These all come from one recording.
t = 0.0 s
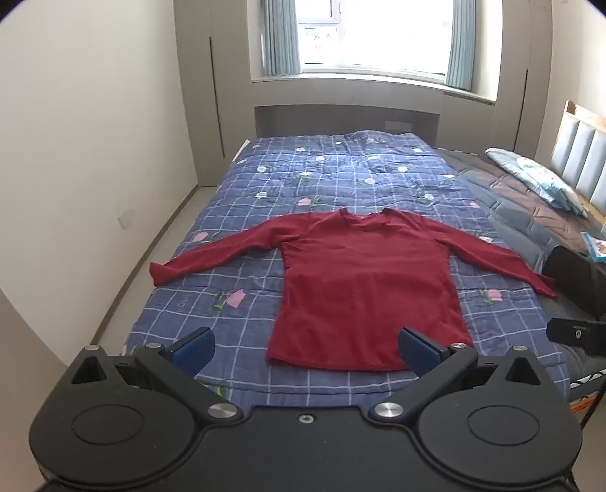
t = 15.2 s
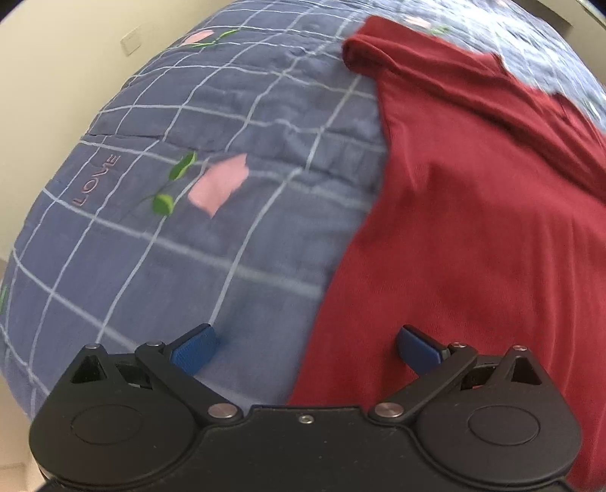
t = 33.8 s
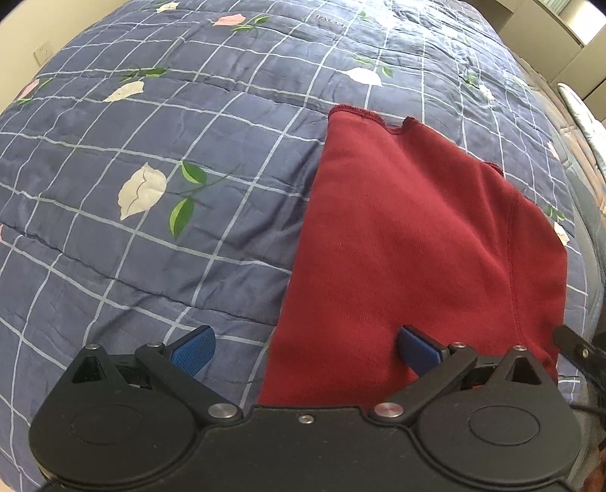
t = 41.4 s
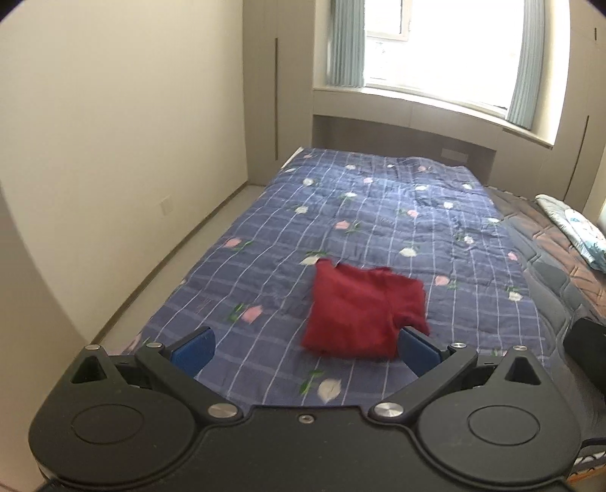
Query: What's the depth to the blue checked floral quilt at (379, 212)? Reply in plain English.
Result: Approximately 39.1 in.
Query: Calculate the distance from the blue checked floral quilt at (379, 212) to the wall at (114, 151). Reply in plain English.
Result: Around 46.4 in.
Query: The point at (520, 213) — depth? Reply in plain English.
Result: Approximately 44.3 in.
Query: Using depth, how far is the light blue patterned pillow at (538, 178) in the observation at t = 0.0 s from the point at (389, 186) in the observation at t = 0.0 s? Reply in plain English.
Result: Around 36.9 in, point to point.
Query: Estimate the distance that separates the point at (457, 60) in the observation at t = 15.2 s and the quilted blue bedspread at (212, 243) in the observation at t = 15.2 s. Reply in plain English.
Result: Looks like 13.6 in.
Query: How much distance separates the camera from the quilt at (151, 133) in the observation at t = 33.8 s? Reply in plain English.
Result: It's 8.6 in away.
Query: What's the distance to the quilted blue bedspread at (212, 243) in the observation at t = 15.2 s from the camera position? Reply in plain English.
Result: The camera is 6.7 in from the quilted blue bedspread at (212, 243) in the observation at t = 15.2 s.
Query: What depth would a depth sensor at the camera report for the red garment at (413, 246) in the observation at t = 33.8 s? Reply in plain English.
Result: Roughly 6.6 in.
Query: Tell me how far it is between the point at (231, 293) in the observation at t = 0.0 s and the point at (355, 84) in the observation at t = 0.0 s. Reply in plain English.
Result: Best guess: 68.2 in.
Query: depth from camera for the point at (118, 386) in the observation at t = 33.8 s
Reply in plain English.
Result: Close to 2.3 in.
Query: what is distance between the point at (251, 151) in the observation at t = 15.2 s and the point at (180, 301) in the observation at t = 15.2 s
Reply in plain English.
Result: 4.7 in
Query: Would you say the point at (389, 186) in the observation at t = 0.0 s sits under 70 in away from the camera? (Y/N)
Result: Y
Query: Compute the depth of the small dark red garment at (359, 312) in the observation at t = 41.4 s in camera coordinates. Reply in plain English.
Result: 22.1 in or so.
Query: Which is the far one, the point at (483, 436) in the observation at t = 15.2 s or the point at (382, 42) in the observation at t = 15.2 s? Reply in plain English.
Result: The more distant is the point at (382, 42) in the observation at t = 15.2 s.
